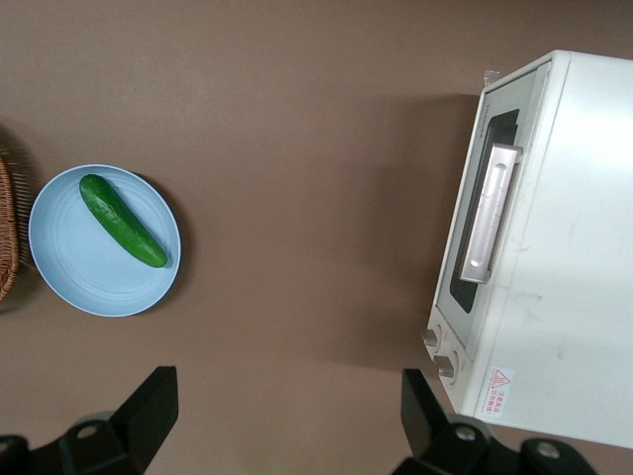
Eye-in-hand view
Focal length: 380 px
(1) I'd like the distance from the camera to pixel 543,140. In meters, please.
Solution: 0.335
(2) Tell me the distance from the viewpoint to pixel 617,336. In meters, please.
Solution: 0.360
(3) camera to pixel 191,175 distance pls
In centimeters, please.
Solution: 56.1
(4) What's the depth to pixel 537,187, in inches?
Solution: 13.4
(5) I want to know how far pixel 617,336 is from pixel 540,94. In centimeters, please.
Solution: 24.0
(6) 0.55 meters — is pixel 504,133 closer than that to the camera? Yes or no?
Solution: yes
